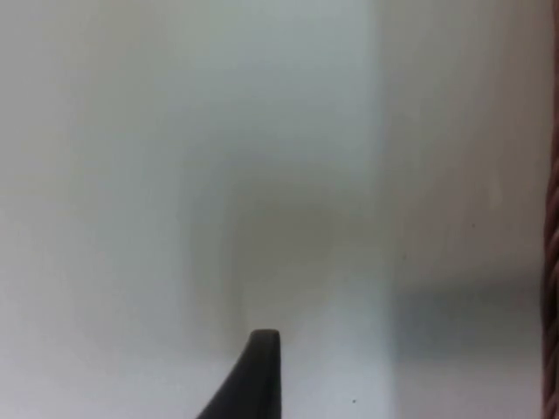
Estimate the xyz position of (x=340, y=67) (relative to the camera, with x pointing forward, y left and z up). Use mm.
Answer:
(131, -14, 37)

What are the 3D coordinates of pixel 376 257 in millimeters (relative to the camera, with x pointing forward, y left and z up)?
(141, -25, -10)

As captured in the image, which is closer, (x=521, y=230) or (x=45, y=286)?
(x=45, y=286)

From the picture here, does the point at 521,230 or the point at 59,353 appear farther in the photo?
the point at 521,230

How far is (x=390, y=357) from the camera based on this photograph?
0.147m

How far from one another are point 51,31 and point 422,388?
13.0cm

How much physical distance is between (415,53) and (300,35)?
0.030 metres

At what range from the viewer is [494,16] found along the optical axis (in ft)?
0.450

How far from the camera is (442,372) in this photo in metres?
0.152

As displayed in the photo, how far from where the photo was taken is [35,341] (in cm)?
12.7

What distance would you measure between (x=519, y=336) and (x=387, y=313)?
0.042m

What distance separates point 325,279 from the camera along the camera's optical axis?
0.139 meters

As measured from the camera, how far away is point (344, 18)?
0.424 ft

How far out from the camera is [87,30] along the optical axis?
0.386 feet

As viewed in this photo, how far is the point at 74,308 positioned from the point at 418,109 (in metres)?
0.097

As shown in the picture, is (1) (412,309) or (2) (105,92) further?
(1) (412,309)

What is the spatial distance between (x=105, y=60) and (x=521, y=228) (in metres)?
0.115

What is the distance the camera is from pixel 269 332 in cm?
14.0

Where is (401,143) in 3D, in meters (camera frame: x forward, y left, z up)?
(0.138, -0.030, 0.019)

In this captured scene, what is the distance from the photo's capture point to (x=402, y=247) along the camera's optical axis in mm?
143
